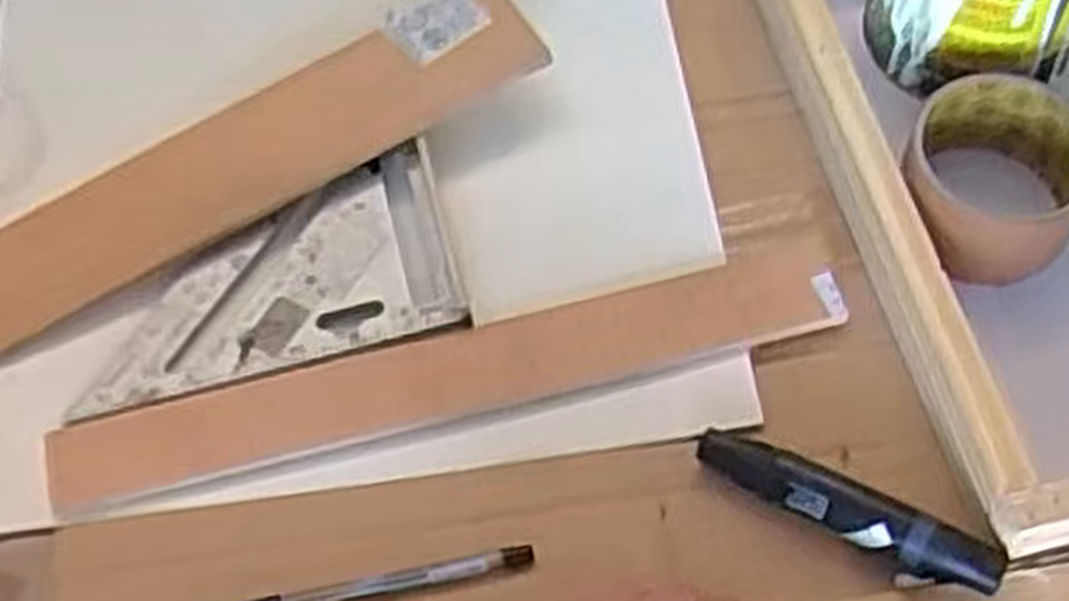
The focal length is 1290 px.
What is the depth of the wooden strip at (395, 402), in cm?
57.0
